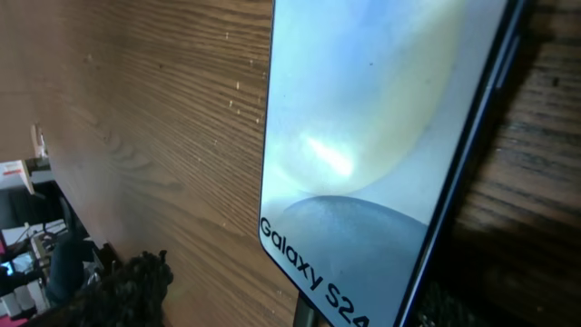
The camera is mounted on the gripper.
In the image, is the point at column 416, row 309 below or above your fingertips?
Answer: Below.
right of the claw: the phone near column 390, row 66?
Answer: Yep.
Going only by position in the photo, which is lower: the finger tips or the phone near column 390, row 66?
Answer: The finger tips.
